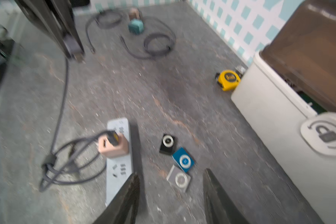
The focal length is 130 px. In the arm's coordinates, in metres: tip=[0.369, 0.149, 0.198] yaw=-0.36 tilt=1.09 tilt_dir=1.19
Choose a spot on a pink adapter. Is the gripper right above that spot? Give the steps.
Pink adapter: pixel (113, 146)
Spot straight below the gripper: (164, 198)
Gap right in the image ~ -0.085 m
Gap up in the image ~ 0.060 m
Image right, in the arm's axes = (cos(yaw), sin(yaw)) = (cos(-0.36), sin(-0.36)) = (0.936, -0.352)
Image up, in the arm's axes = (-sin(yaw), cos(yaw)) = (0.352, 0.936)
Move = gap right * image right + gap up * image up = -0.085 * (0.936, -0.352) + 0.060 * (0.352, 0.936) = (-0.058, 0.086) m
Target = tip + move = (0.369, 0.149) + (-0.058, 0.086) = (0.311, 0.235) m
Distance to move = sqrt((-0.058)**2 + 0.086**2) = 0.104 m
Lined up (within 0.02 m)? 0.104 >= 0.02, so no
